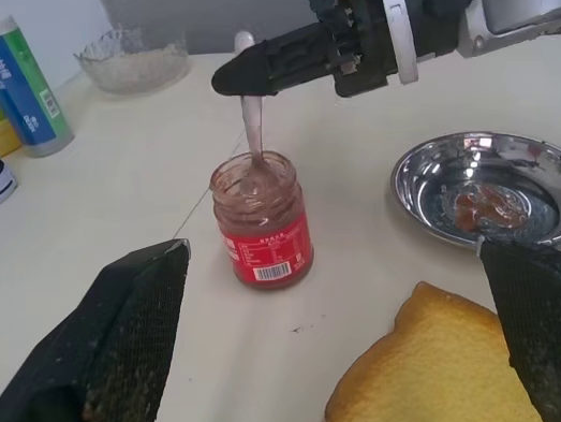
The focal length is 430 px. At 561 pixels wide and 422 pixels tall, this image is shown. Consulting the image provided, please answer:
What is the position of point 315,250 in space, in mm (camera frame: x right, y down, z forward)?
(25, 28, 295)

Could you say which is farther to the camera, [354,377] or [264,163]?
[264,163]

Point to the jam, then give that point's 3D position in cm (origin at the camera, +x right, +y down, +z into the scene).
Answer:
[263,219], at (-0.9, 0.5, 23.7)

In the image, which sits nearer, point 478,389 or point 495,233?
point 478,389

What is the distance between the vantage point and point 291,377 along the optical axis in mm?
227

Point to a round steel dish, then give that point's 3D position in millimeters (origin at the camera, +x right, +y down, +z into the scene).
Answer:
[558,173], at (196, -27, 287)

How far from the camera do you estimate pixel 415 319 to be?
0.705 feet

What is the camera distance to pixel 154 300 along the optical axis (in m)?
0.078

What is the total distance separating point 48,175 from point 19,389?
46.3 centimetres

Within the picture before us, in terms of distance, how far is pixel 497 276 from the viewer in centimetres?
9.0

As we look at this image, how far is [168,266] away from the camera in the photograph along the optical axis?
8.7cm

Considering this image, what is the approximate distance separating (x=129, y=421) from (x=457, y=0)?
20.4cm

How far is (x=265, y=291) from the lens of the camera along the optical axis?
27.7 cm

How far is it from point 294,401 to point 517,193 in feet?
0.703

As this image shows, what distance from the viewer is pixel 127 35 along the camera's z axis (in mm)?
631

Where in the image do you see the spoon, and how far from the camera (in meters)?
[250, 126], 0.256 meters

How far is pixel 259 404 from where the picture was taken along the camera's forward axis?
21.9 cm

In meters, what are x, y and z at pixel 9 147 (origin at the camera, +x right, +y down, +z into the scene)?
(-0.327, -0.077, 0.522)

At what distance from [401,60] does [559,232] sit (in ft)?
0.489

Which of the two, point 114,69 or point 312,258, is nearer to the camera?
point 312,258
